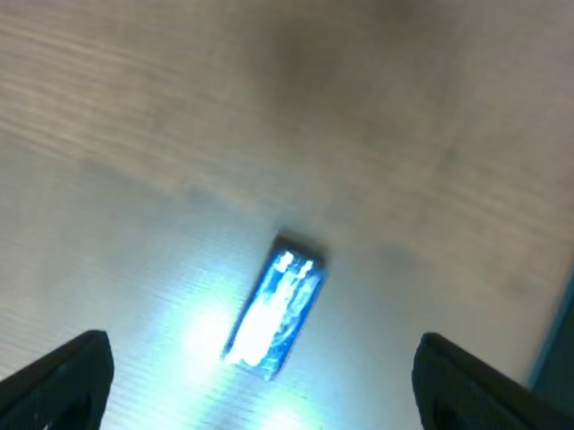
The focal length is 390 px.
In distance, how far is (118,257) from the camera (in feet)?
0.870

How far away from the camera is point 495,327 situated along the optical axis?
0.272 metres

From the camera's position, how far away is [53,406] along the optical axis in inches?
2.74

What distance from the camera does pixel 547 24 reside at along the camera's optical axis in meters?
0.252

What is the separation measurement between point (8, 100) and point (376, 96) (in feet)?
0.819

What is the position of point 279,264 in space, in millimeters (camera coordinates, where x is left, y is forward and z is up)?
(5, 247, -31)

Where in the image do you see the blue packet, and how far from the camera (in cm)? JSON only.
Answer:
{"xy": [276, 309], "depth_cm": 24.5}

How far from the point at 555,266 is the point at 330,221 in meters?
0.151

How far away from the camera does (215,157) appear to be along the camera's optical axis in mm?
259

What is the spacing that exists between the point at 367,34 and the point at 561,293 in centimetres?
21.4

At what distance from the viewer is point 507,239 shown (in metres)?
0.265

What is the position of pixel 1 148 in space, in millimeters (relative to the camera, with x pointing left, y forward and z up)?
(200, 257, 47)

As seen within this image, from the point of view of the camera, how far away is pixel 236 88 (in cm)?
25.4

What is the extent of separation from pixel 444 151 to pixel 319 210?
0.292 ft

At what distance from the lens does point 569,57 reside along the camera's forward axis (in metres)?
0.254
